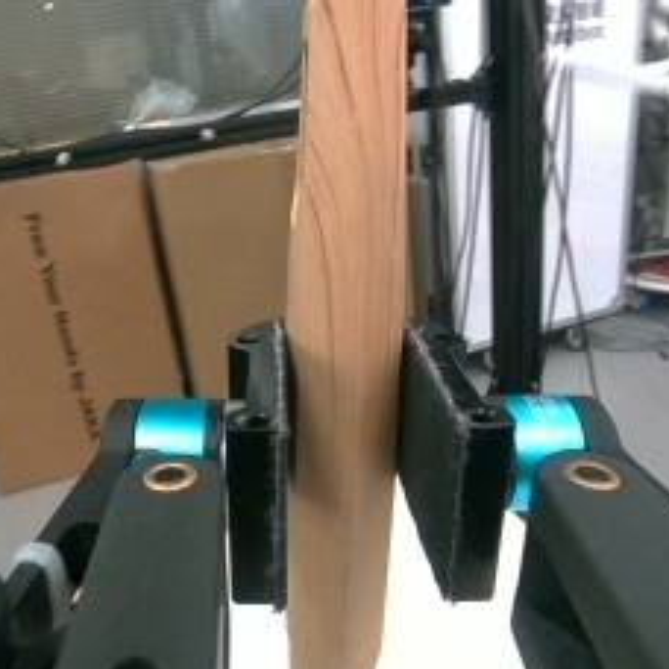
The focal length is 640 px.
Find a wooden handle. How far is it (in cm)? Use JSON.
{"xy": [347, 247], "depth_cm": 9.4}
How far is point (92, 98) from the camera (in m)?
2.33
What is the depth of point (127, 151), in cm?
108.2
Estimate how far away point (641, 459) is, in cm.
171.7
